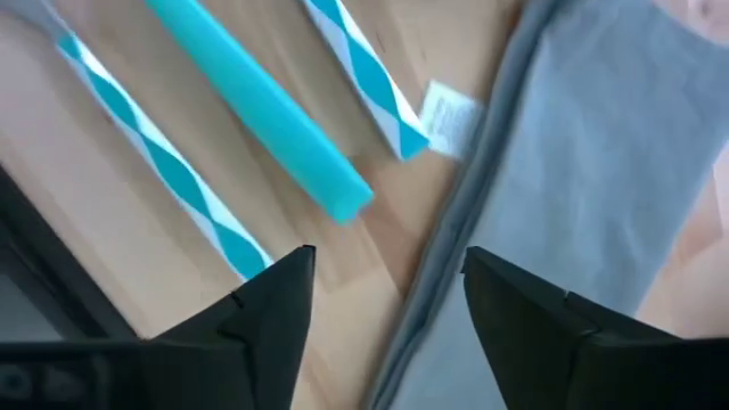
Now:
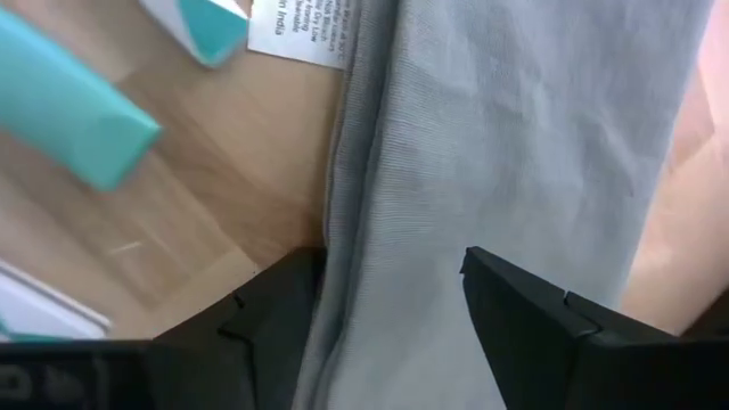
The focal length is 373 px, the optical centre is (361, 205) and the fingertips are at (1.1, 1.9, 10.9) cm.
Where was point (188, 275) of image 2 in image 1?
[353, 276]
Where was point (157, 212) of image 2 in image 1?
[348, 239]
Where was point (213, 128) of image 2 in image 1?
[392, 195]
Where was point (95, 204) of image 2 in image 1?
[319, 231]
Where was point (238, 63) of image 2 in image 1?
[418, 161]
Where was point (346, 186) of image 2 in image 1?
[447, 235]
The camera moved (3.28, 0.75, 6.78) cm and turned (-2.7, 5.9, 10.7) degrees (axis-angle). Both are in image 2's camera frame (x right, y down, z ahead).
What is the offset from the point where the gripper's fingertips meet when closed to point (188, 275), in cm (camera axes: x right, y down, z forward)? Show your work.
In image 1: (353, 276)
Lens distortion: small
With the camera's turn undone = (353, 276) rotated by (2.7, -5.9, -10.7) degrees = (327, 262)
Parallax in x = 327 − 188 = 139 px
Pixels from centre = 327 − 361 = -34 px
Depth = (focal length × move right − pixels from centre × move ahead) ÷ parallax = (373 × 3.28 − (-34) × 6.78) ÷ 139 = (1223.44 − (-230.52)) ÷ 139 = 1453.96 ÷ 139 = 10.5 cm
Right of the camera = (x − centre x) × depth ÷ focal length = (188 − 361) × 10.5 ÷ 373 = -4.9 cm
Down from the camera = (y − centre y) × depth ÷ focal length = (275 − 205) × 10.5 ÷ 373 = 2.0 cm
From the fingertips = (right, down, depth) − fingertips = (-4.9, 2.0, 10.5) − (1.1, 1.9, 10.9) = (-6.0, 0.1, -0.4) cm
Between the fingers? no
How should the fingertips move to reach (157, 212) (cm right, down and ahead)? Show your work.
In image 1: (348, 239)
Lens distortion: small
With the camera's turn undone = (348, 239) rotated by (2.7, -5.9, -10.7) degrees = (315, 227)
Parallax in x = 315 − 157 = 158 px
Pixels from centre = 315 − 361 = -46 px
Depth = (focal length × move right − pixels from centre × move ahead) ÷ parallax = (373 × 3.28 − (-46) × 6.78) ÷ 158 = (1223.44 − (-311.88)) ÷ 158 = 1535.32 ÷ 158 = 9.7 cm
Right of the camera = (x − centre x) × depth ÷ focal length = (157 − 361) × 9.7 ÷ 373 = -5.3 cm
Down from the camera = (y − centre y) × depth ÷ focal length = (212 − 205) × 9.7 ÷ 373 = 0.2 cm
From the fingertips = (right, down, depth) − fingertips = (-5.3, 0.2, 9.7) − (1.1, 1.9, 10.9) = (-6.4, -1.7, -1.2) cm
Between the fingers? no
